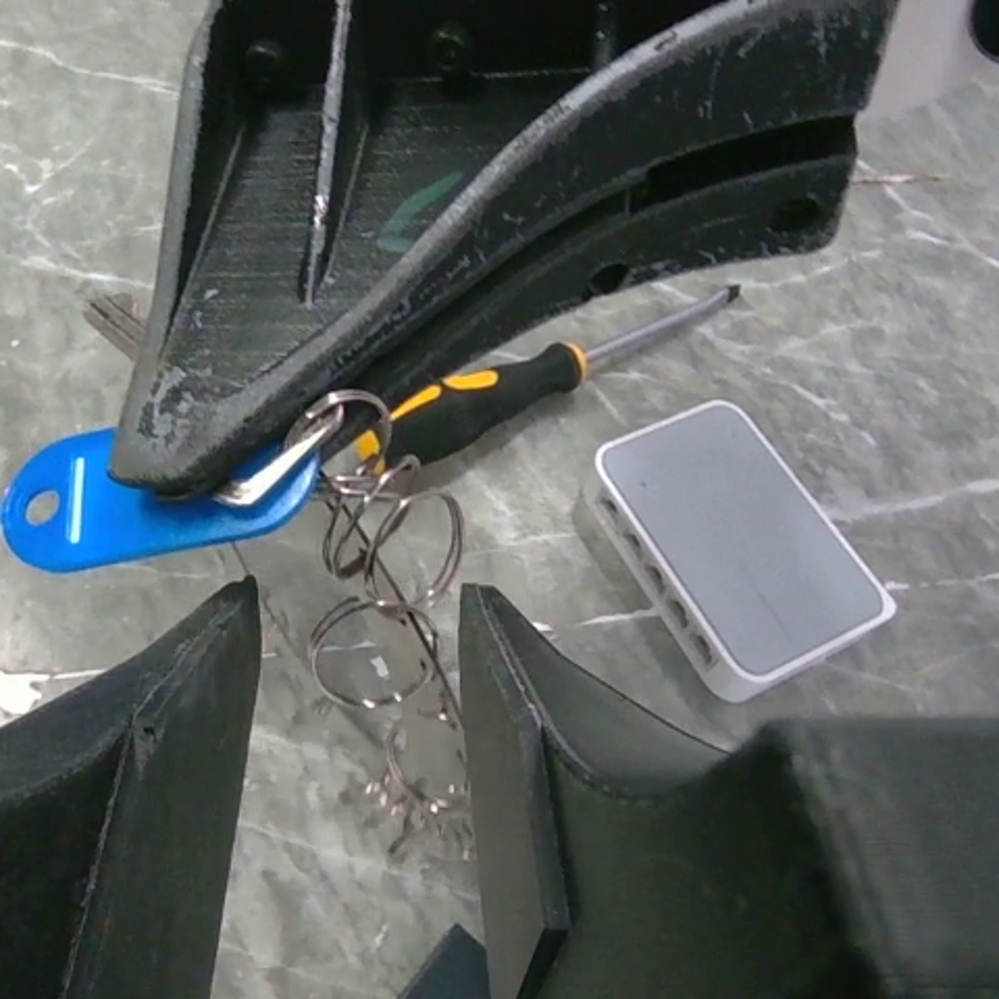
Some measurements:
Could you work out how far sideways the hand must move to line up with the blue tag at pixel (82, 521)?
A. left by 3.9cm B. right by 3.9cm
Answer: A.
